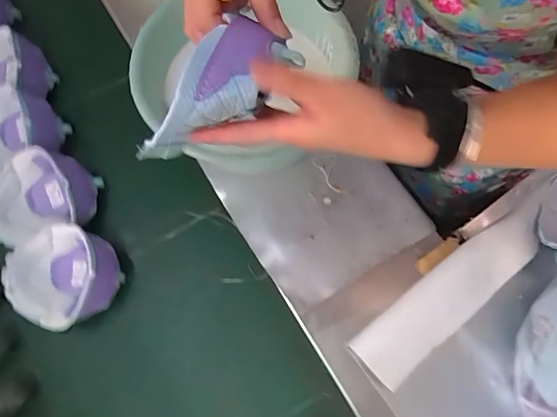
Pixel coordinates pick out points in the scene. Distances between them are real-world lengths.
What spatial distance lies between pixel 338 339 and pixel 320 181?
0.782 feet

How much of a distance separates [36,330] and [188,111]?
464mm

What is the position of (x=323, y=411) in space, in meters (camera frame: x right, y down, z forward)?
(0.061, 0.274, 0.531)

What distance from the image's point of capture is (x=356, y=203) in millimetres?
615

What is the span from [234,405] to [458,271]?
1.191 ft

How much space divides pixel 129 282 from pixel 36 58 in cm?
42.6

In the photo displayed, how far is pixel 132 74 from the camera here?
0.57m

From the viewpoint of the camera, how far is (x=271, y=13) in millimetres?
322

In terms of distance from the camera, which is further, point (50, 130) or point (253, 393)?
point (50, 130)

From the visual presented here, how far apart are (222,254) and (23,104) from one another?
1.268 ft

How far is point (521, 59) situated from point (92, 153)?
2.055 feet

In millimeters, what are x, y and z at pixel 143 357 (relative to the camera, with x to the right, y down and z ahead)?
(-197, 219, 589)

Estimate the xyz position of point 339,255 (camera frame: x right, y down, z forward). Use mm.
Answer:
(89, 69, 582)

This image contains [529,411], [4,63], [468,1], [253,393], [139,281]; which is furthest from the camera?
[4,63]

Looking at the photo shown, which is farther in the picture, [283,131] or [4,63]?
[4,63]

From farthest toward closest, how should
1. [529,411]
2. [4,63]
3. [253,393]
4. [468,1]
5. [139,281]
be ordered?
1. [4,63]
2. [139,281]
3. [253,393]
4. [529,411]
5. [468,1]

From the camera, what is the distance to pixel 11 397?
53.5 centimetres

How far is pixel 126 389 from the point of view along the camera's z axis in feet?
1.87

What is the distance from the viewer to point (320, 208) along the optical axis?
61.4 cm

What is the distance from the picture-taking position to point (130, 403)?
0.56 meters

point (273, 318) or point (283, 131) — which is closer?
point (283, 131)

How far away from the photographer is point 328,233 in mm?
596

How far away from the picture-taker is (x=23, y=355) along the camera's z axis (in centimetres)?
55.9
